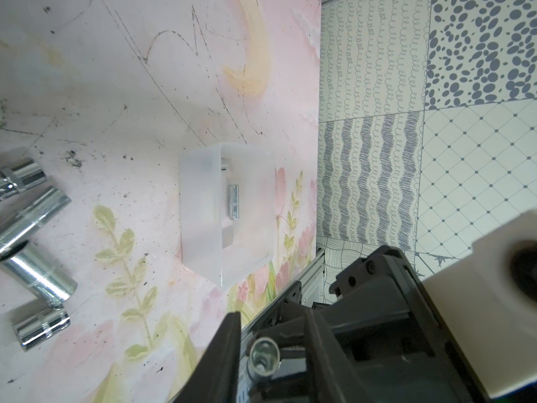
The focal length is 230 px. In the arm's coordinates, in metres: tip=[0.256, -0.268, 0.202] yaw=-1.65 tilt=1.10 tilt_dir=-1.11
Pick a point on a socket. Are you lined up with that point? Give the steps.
Socket: at (264, 355)
Where the gripper would land if lowered straight down: (82, 261)
Gap right in the image ≈ -0.004 m
Gap up in the image ≈ -0.010 m
Image right, in the arm's axes = (cos(yaw), sin(yaw)) = (cos(-1.65), sin(-1.65)) = (-0.079, -0.997)
Image up, in the arm's axes = (-sin(yaw), cos(yaw)) = (0.997, -0.079)
Move = gap right · image right + gap up · image up = -0.004 · (-0.079, -0.997) + (-0.010) · (0.997, -0.079) = (-0.010, 0.005) m
Target = tip + move = (0.256, -0.268) + (-0.010, 0.005) = (0.246, -0.263) m
Distance to move = √((-0.010)² + 0.005²) = 0.011 m
Lined up (within 0.02 m)? 0.011 < 0.02, so yes
